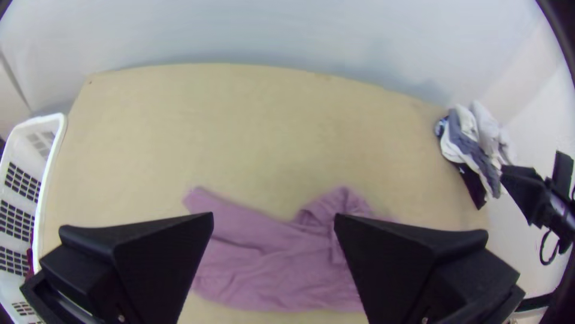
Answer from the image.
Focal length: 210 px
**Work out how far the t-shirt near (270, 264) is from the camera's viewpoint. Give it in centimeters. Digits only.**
25.7

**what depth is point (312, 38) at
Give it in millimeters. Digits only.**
391

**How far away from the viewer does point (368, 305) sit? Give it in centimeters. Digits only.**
6.8

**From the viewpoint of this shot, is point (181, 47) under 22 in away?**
yes

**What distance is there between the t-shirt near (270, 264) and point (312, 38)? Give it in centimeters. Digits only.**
44.5

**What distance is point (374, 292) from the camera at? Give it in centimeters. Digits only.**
6.5

